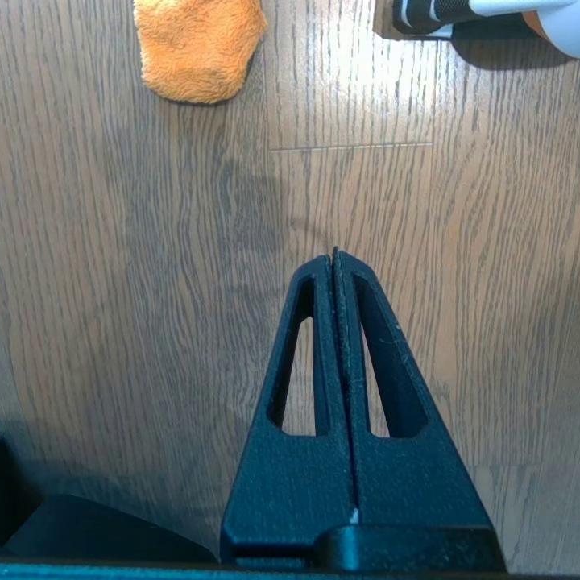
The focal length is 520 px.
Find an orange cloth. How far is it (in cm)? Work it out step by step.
Location: (200, 35)
Edge pixels: (141, 51), (253, 51)
Size in the image = 253 - 141 = 112 px
Real size: about 8.0 cm
Depth = focal length * real size / size in the image = 520 * 8.0 / 112 = 37.1 cm
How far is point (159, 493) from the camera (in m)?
0.527
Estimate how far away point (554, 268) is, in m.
0.445
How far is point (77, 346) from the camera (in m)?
0.469
